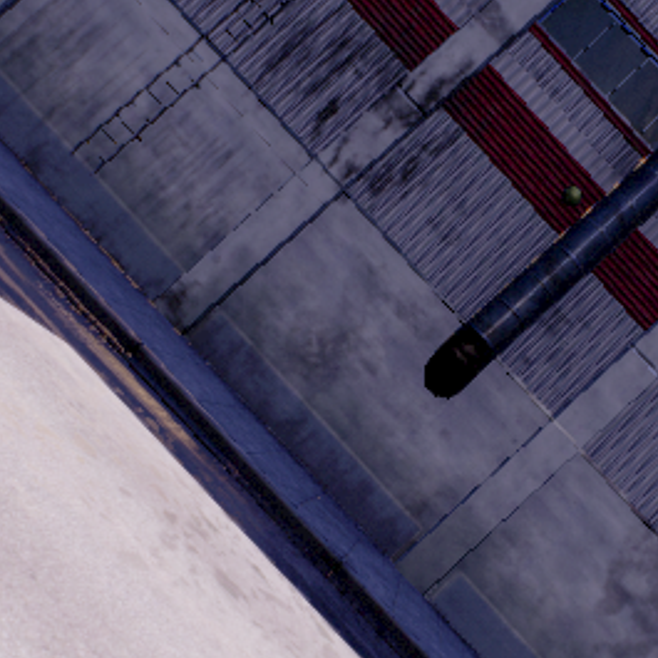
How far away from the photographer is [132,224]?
1956 cm

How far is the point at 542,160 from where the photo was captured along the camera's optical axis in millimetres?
18526

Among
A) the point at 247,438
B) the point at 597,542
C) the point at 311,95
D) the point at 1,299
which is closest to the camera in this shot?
the point at 1,299

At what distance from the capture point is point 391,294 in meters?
18.6

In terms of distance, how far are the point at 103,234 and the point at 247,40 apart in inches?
216

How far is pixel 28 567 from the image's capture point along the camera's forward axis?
6.14 m

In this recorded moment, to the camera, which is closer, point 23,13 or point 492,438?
point 492,438

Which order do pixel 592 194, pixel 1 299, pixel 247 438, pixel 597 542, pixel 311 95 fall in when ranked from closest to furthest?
pixel 1 299
pixel 247 438
pixel 597 542
pixel 592 194
pixel 311 95

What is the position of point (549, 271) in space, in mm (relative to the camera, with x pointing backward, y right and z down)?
(-16241, 4619, -1165)

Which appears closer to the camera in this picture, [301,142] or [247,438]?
[247,438]

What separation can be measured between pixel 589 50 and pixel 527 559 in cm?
1197

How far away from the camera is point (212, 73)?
19.8 metres

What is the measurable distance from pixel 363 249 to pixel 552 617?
9.50m

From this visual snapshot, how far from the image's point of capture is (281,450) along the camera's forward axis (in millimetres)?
17427

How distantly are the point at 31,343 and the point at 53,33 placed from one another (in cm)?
1215

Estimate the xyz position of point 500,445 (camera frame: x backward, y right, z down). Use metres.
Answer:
(-17.71, 3.96, 2.69)

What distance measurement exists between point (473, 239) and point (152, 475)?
35.2 feet

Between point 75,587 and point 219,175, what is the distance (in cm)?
1413

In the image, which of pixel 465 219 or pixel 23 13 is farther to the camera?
pixel 23 13

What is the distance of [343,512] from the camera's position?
1757 cm

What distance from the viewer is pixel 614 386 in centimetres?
1735

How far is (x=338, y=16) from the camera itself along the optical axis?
64.4 feet

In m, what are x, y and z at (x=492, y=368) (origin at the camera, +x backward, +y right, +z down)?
(-17.98, 3.81, 0.93)
